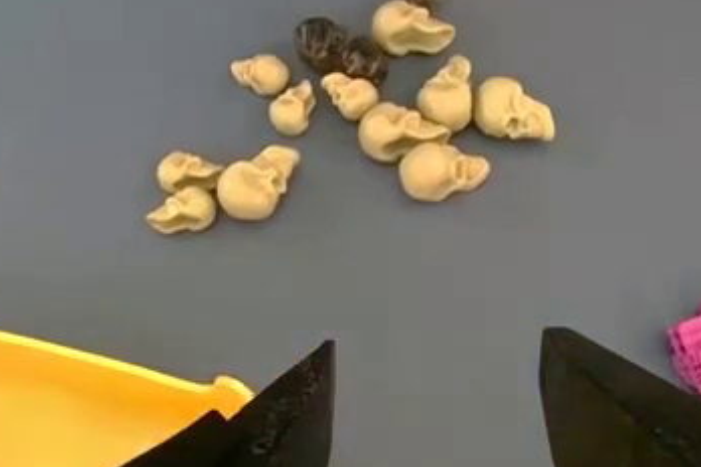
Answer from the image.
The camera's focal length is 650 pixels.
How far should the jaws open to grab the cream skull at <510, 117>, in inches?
1.1 inches

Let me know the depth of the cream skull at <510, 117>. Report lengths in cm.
25.4 centimeters

